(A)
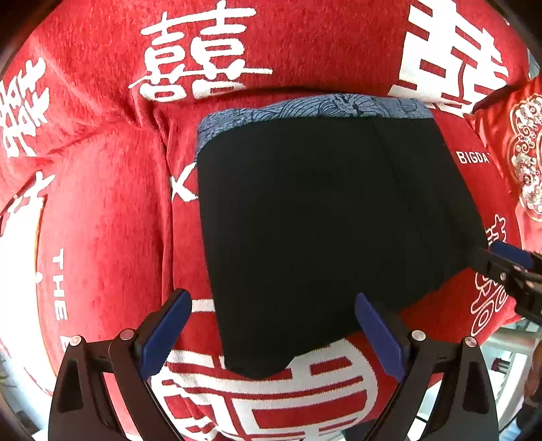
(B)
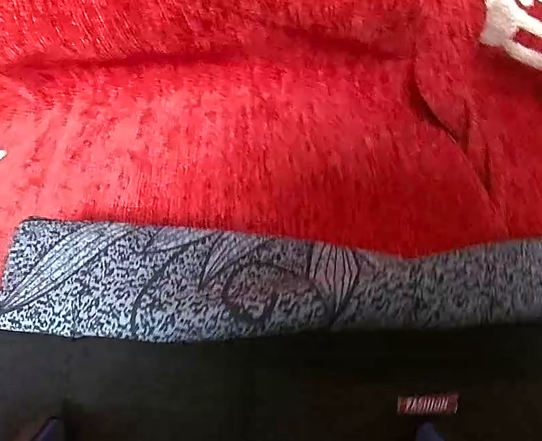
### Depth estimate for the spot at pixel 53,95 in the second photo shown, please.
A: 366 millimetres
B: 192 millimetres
B

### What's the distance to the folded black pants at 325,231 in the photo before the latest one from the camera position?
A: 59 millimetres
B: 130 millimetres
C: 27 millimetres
B

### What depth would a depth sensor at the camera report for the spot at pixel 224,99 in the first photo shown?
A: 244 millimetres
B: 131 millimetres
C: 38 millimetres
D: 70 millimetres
A

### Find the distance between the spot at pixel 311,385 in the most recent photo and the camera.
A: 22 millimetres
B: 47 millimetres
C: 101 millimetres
C

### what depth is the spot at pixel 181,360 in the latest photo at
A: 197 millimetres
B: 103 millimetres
B

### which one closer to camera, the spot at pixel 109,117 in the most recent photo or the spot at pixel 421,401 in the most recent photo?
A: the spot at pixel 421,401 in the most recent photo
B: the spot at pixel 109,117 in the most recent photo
A

